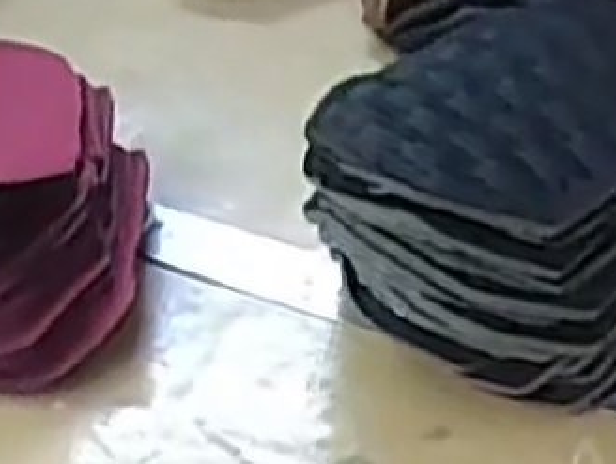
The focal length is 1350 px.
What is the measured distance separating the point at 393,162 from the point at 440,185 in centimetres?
1.6

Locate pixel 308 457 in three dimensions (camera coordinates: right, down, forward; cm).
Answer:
(0.0, 5.8, 34.5)

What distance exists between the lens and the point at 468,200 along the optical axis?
315 millimetres

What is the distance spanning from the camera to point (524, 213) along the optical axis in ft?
1.029

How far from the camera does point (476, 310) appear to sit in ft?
1.083

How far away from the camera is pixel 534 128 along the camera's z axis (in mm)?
340

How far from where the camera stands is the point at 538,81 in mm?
355

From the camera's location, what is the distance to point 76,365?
36.2 centimetres

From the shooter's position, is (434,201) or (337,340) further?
(337,340)

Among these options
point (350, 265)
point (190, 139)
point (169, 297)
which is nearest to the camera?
point (350, 265)

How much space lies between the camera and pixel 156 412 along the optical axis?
360mm

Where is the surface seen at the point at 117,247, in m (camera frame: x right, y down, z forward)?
(-0.053, 0.004, 0.379)

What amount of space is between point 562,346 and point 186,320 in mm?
116

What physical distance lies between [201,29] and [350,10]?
59 millimetres

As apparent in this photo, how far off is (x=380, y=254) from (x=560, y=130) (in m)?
0.056

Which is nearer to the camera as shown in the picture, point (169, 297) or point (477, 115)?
point (477, 115)

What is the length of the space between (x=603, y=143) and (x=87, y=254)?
0.467ft

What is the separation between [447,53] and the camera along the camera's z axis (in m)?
0.372

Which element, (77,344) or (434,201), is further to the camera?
(77,344)

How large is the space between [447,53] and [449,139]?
45mm

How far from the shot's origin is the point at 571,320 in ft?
1.081

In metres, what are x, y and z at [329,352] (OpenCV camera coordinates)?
(0.006, 0.033, 0.373)

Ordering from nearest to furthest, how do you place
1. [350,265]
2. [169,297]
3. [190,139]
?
1. [350,265]
2. [169,297]
3. [190,139]
